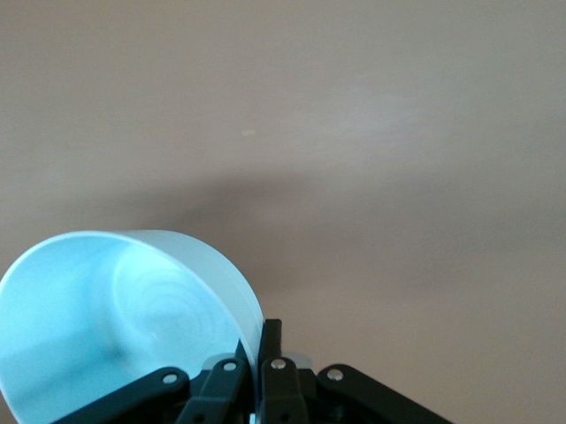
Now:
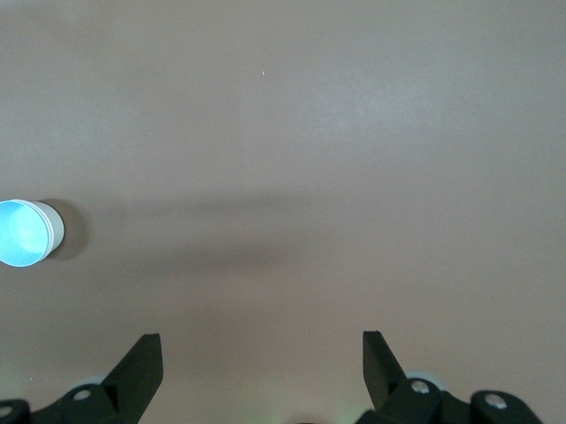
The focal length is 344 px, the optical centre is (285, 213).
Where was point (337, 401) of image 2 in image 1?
out of view
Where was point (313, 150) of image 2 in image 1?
[346, 257]
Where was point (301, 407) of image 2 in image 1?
out of view
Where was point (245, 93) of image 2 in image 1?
[220, 171]
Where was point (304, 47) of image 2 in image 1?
[316, 85]
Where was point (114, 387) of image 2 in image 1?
on the gripper
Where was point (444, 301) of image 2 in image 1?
out of view
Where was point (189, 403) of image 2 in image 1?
out of view
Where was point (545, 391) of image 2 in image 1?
out of view
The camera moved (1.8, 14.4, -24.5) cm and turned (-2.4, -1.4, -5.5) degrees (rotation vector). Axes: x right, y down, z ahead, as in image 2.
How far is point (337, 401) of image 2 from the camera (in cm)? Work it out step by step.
Match in image 1: out of view, so can't triangulate
Depth ≈ 67.7 cm
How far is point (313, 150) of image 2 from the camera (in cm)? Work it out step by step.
Match in image 1: (346, 257)
Lens distortion: small
Corrected for the turn = (346, 257) rotated by (2.4, 1.4, 5.5) degrees = (351, 249)
Parallax in y = 249 - 150 = 99 px
Pixels from centre = 249 - 213 = 36 px
Depth = (focal length * move down - pixels from centre * move ahead) / parallax = (344 * 14.4 - 36 * (-24.5)) / 99 = (4953.6 - (-882)) / 99 = 5835.6 / 99 = 58.9 cm
